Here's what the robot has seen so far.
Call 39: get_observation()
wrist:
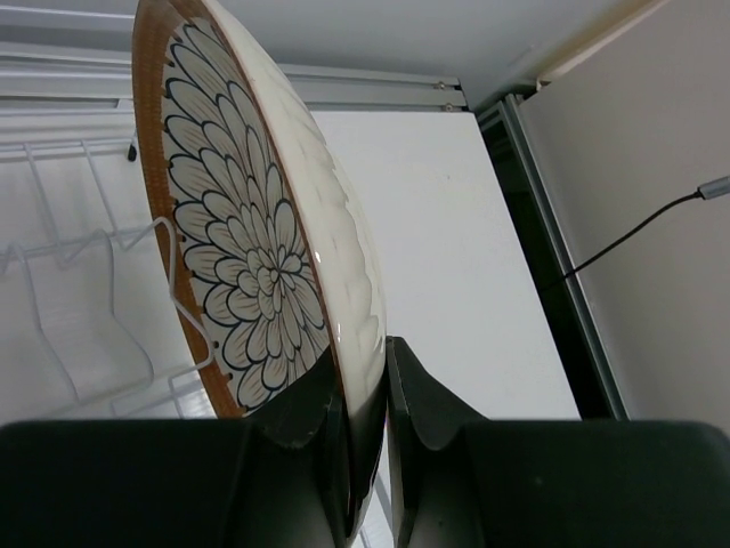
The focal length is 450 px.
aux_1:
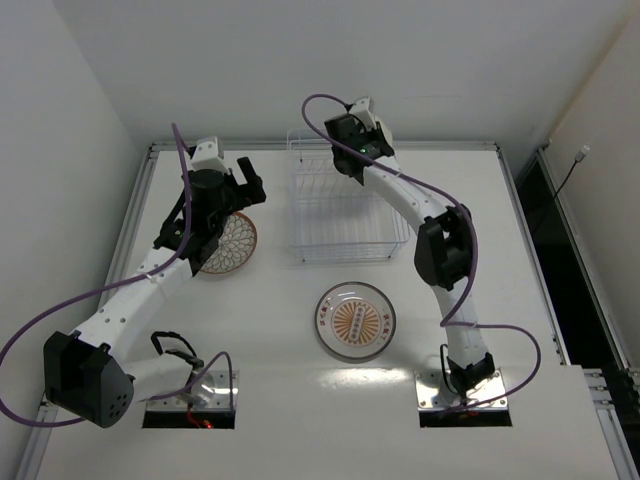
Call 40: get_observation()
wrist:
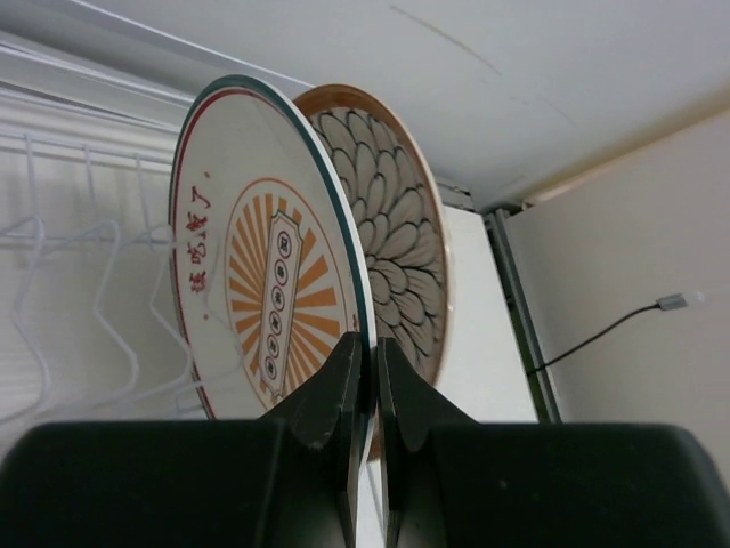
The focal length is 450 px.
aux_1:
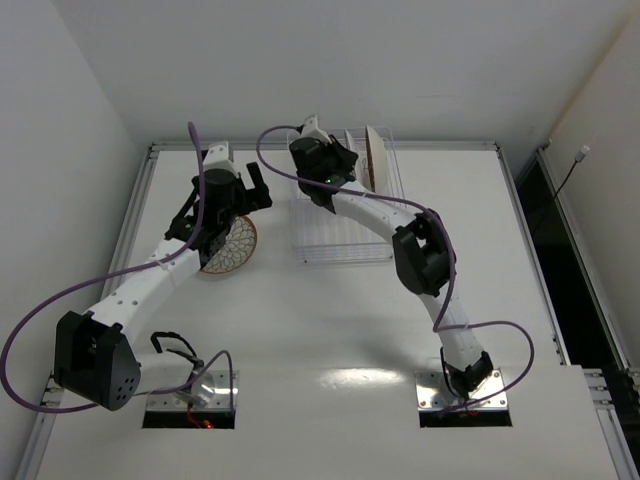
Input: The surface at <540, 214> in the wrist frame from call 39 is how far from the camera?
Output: ~73.6 cm
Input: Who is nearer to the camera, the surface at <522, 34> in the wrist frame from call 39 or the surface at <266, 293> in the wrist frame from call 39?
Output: the surface at <266, 293> in the wrist frame from call 39
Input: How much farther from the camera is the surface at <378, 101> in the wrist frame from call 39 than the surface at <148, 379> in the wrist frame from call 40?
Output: 20.4 cm
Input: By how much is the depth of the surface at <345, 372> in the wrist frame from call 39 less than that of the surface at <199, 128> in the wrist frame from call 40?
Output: 12.2 cm
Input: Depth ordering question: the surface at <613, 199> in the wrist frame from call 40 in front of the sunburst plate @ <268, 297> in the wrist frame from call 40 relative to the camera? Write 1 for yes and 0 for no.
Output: 0
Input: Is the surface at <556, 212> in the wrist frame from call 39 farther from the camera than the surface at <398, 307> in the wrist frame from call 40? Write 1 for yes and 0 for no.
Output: 1
